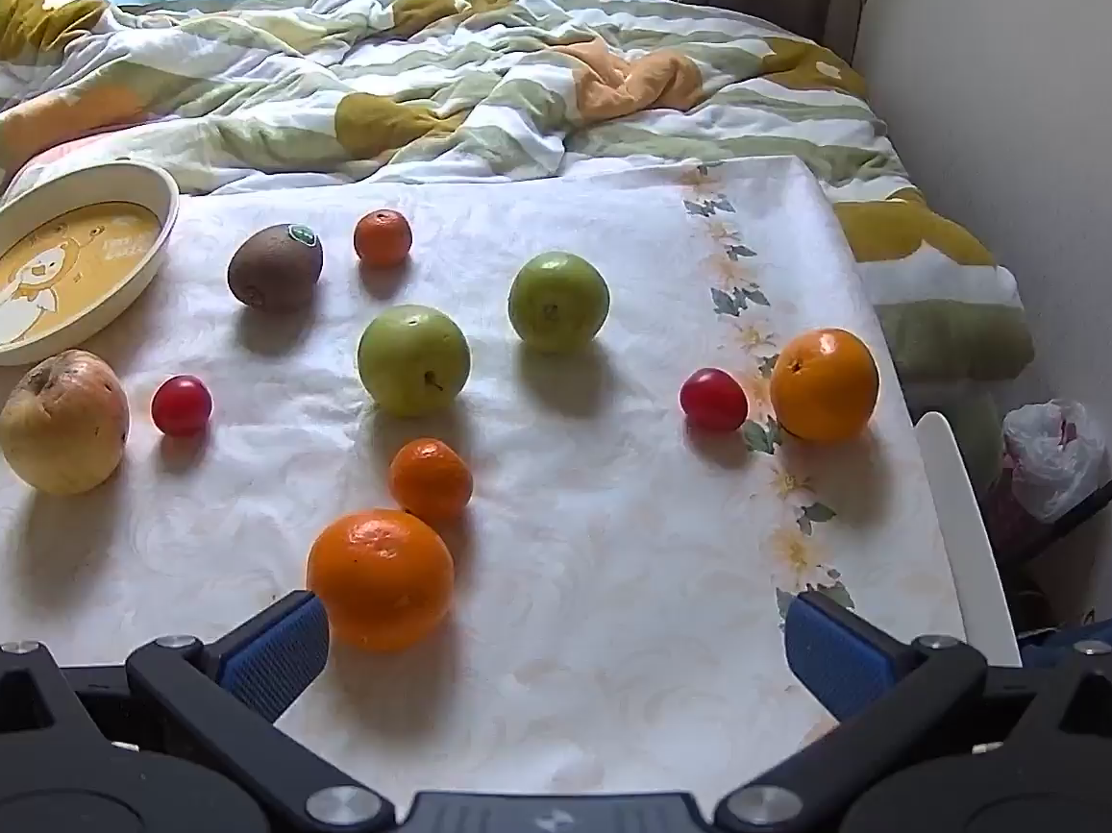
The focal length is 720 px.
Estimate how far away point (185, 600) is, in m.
0.280
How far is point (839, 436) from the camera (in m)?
0.325
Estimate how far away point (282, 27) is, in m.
0.959
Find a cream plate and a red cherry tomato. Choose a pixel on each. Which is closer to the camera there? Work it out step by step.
Cream plate: pixel (69, 252), depth ≈ 40.9 cm
Red cherry tomato: pixel (715, 404), depth ≈ 34.1 cm
Compare the depths: 34.1 < 40.9
Closer: red cherry tomato
